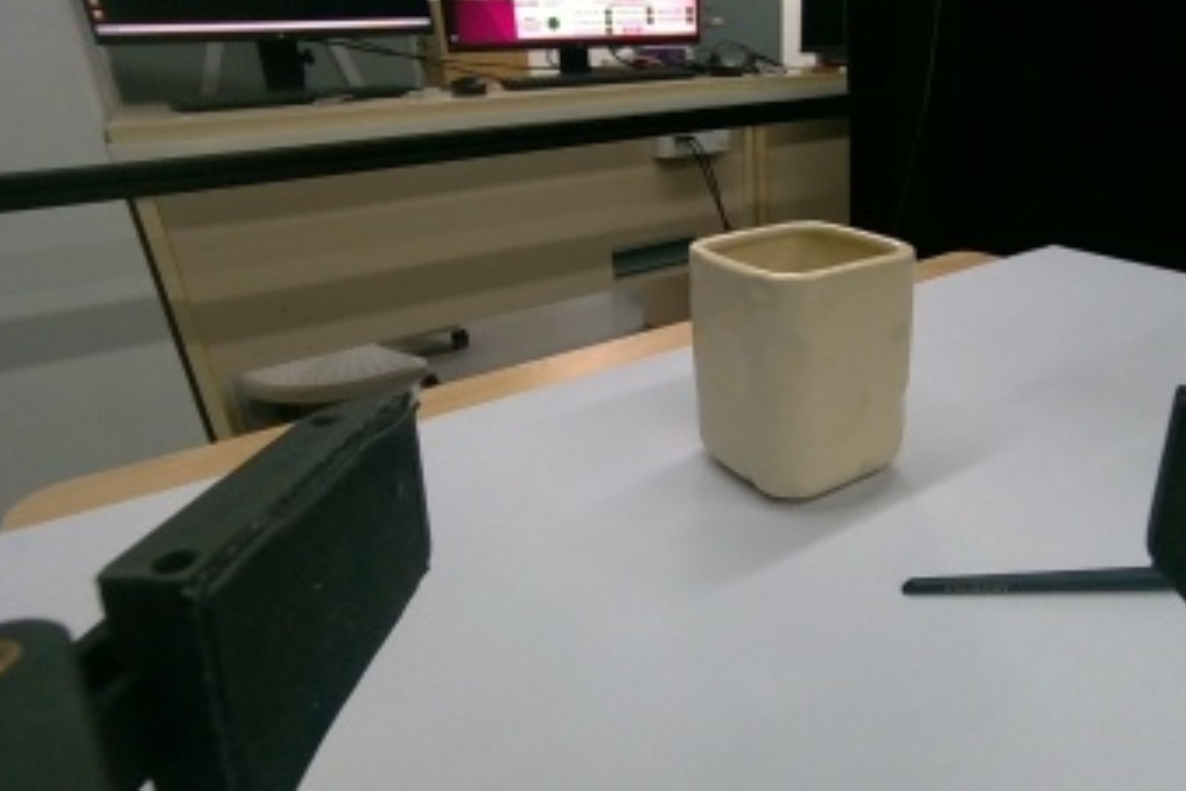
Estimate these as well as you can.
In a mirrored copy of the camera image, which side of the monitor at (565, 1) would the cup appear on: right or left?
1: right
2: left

2

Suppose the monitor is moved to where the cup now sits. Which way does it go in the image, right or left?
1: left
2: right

2

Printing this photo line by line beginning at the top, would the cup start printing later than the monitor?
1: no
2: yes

2

